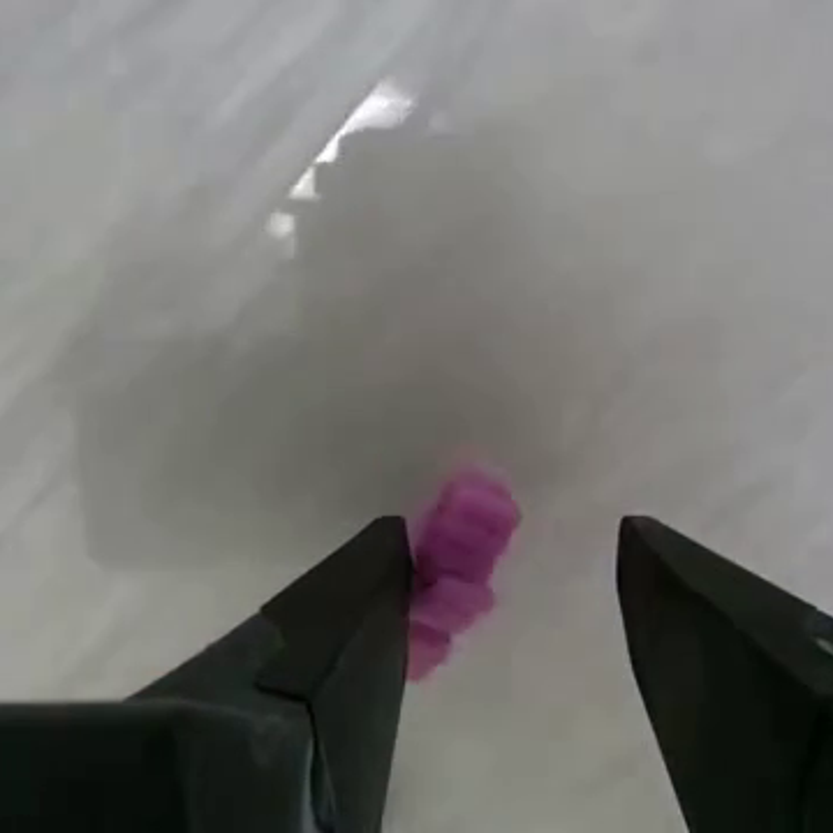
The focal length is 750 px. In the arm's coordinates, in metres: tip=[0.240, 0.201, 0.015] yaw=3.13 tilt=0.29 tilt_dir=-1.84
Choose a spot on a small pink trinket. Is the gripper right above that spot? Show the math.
Small pink trinket: at (459, 556)
Spot straight below the gripper: (513, 554)
Gap right in the picture ≈ -0.008 m
Gap up in the picture ≈ 0.000 m
Picture right, in the arm's axes = (cos(yaw), sin(yaw)) = (cos(3.13), sin(3.13)) = (-1.000, 0.012)
Picture up, in the arm's axes = (-sin(yaw), cos(yaw)) = (-0.012, -1.000)
Move = gap right × picture right + gap up × picture up = -0.008 × (-1.000, 0.012) + 0.000 × (-0.012, -1.000) = (0.008, 0.000) m
Goal = tip + move = (0.240, 0.201) + (0.008, 0.000) = (0.248, 0.201) m
Length of the move = √(0.008² + 0.000²) = 0.008 m
Lined up (within 0.02 m)? 0.008 < 0.02, so yes
